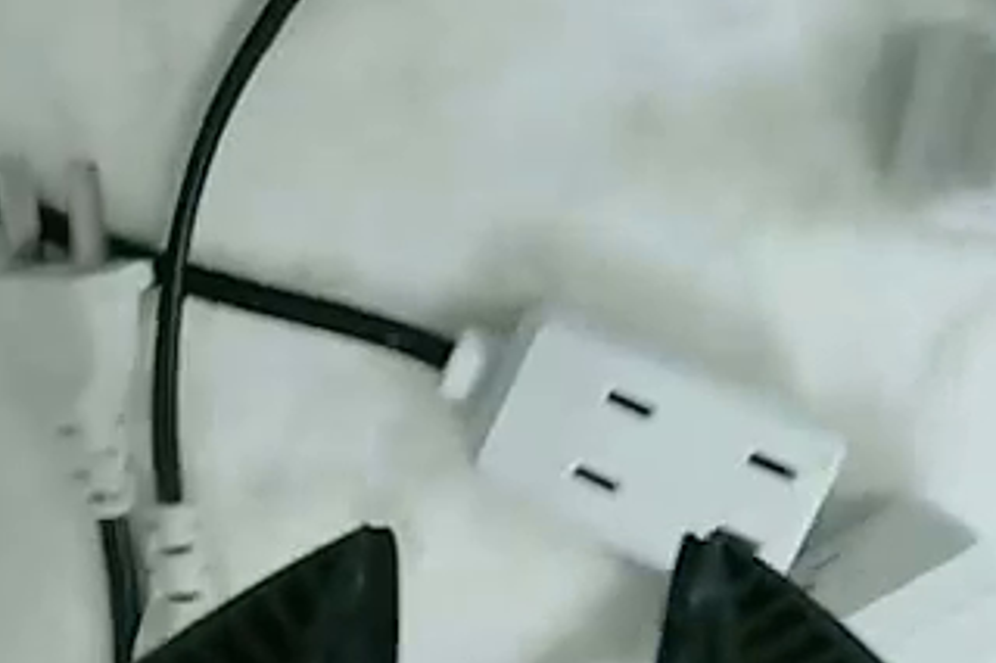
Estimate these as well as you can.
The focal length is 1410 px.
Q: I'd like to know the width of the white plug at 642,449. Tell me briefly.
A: 2.6 centimeters wide.
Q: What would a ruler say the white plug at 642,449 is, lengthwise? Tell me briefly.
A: Around 5.6 centimeters long.
